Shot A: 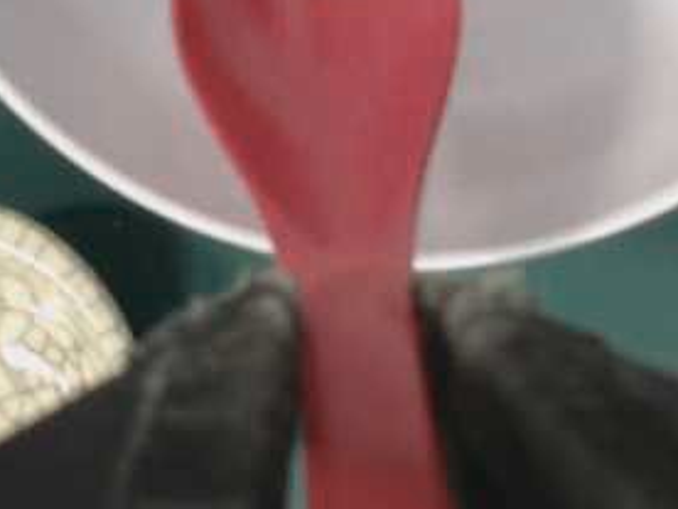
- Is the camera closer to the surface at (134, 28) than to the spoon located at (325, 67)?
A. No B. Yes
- A. No
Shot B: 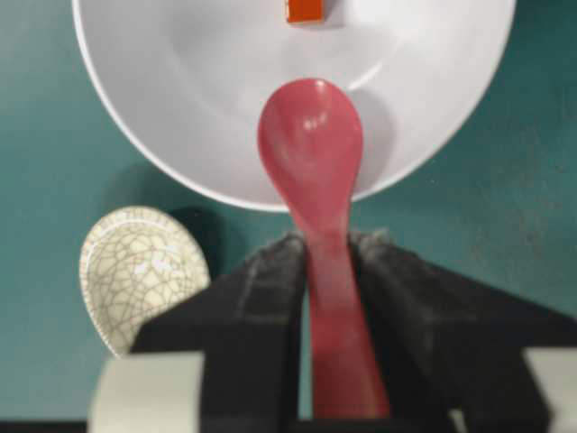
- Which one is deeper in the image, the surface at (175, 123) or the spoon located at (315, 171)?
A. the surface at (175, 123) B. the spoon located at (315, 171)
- A. the surface at (175, 123)
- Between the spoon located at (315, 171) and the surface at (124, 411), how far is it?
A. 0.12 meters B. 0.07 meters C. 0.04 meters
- A. 0.12 meters
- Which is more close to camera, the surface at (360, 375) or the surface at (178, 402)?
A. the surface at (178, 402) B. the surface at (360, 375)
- A. the surface at (178, 402)
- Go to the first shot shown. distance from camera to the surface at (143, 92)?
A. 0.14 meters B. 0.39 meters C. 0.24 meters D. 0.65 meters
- C. 0.24 meters
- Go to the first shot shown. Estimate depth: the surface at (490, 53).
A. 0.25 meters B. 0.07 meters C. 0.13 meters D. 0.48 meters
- A. 0.25 meters
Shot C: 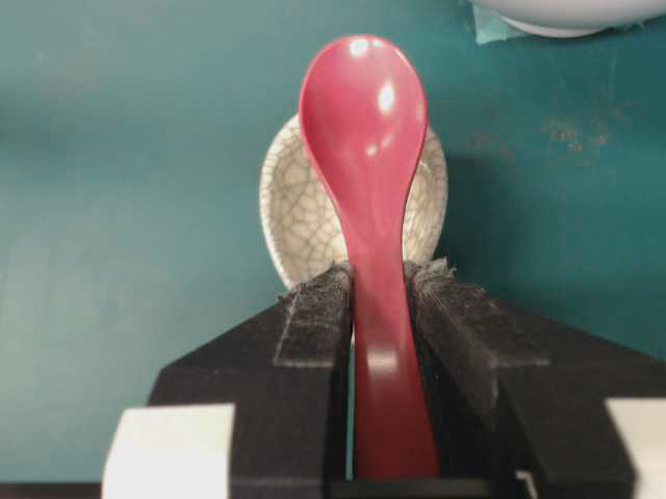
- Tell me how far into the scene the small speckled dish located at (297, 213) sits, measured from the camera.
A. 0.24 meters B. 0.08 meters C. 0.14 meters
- A. 0.24 meters
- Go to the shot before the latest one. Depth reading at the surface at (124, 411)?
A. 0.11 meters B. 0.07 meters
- B. 0.07 meters
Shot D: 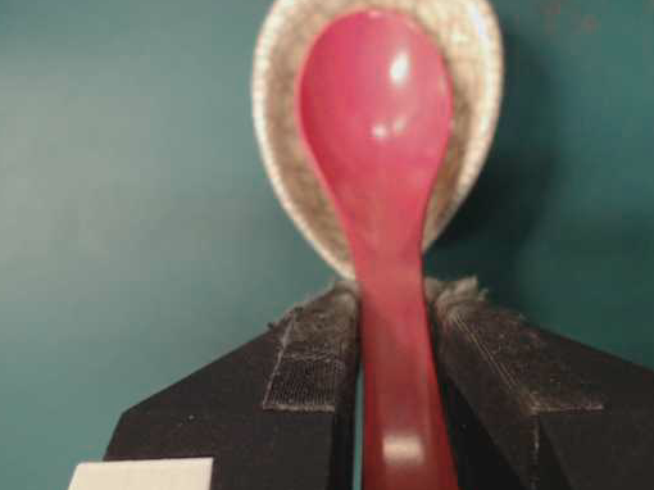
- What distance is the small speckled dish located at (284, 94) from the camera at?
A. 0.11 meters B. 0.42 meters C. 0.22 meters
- C. 0.22 meters
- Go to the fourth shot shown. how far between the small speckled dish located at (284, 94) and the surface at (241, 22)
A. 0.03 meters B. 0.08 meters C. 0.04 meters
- C. 0.04 meters
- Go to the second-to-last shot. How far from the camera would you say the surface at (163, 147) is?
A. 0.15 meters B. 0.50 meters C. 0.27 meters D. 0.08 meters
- C. 0.27 meters
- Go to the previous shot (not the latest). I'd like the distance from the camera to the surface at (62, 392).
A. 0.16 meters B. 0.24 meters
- B. 0.24 meters
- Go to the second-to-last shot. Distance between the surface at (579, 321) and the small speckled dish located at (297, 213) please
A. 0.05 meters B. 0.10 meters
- B. 0.10 meters
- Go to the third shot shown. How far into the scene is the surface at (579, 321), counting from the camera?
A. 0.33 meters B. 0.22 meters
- B. 0.22 meters
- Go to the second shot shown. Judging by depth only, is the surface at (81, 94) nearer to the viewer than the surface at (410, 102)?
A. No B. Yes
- A. No
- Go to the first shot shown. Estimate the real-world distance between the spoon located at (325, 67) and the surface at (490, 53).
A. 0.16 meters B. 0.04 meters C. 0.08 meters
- C. 0.08 meters
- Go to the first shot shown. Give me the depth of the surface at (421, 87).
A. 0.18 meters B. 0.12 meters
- A. 0.18 meters
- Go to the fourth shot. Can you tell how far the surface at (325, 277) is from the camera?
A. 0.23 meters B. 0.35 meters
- A. 0.23 meters
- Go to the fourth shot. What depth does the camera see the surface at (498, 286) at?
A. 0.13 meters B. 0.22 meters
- B. 0.22 meters
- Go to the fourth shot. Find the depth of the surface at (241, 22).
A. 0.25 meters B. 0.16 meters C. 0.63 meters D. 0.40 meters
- A. 0.25 meters
